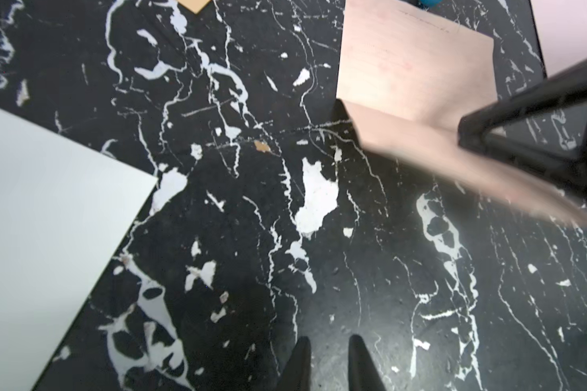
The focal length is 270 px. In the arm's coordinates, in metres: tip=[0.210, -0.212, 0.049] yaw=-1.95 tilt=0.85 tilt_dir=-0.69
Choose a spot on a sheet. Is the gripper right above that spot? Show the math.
Sheet: pixel (51, 201)
Where the gripper would land: (305, 335)
Gap right in the picture ≈ -0.112 m
Gap up in the picture ≈ 0.052 m
Picture right, in the arm's axes = (cos(yaw), sin(yaw)) = (cos(-1.95), sin(-1.95)) = (-0.370, -0.929)
Picture up, in the arm's axes = (-sin(yaw), cos(yaw)) = (0.929, -0.370)
Move = gap right × picture right + gap up × picture up = -0.112 × (-0.370, -0.929) + 0.052 × (0.929, -0.370) = (0.090, 0.085) m
Goal = tip + move = (0.210, -0.212) + (0.090, 0.085) = (0.300, -0.127) m
Distance to move = √(0.090² + 0.085²) = 0.124 m
Lined up (within 0.02 m)? 0.124 ≥ 0.02, so no
